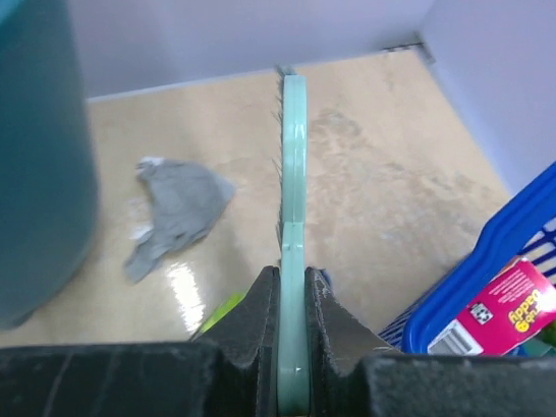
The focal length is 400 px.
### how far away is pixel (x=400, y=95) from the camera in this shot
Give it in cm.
Estimated at 55.2 centimetres.

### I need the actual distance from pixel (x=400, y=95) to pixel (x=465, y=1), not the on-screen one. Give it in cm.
Close to 15.0 centimetres.

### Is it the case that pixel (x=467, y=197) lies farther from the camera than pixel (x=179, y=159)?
yes

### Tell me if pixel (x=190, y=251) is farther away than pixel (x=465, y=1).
no

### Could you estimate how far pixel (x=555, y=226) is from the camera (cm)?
Roughly 36.6 centimetres.

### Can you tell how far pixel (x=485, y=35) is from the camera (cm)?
Roughly 52.6 centimetres from the viewpoint.

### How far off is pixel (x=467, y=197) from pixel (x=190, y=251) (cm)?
Around 34.9 centimetres.

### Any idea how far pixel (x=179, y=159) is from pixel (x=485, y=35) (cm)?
Around 43.0 centimetres, point to point.

